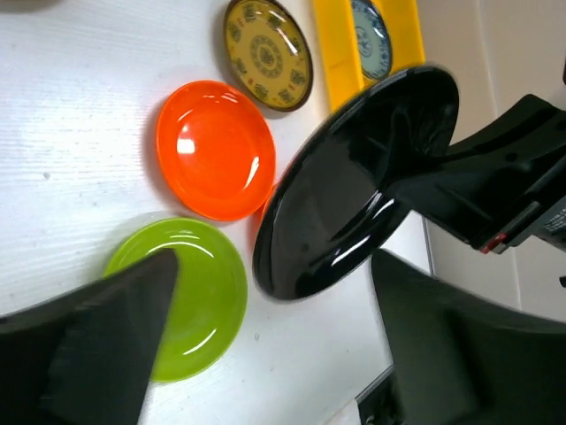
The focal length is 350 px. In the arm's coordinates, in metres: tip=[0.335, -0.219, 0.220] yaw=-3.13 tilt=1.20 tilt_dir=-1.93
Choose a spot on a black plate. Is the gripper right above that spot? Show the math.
Black plate: pixel (354, 178)
Where the gripper would land: (115, 265)
Error right in the picture ~ 0.075 m
Error up in the picture ~ 0.050 m
Picture right, in the arm's axes = (cos(yaw), sin(yaw)) = (cos(-3.13), sin(-3.13)) = (-1.000, -0.012)
Picture up, in the arm's axes = (-sin(yaw), cos(yaw)) = (0.012, -1.000)
Move = error right * picture right + error up * picture up = 0.075 * (-1.000, -0.012) + 0.050 * (0.012, -1.000) = (-0.074, -0.051) m
New position = tip + move = (0.335, -0.219) + (-0.074, -0.051) = (0.261, -0.270) m
Length of the move = sqrt((-0.074)**2 + (-0.051)**2) = 0.090 m
Lined up (within 0.02 m)? 0.090 >= 0.02, so no
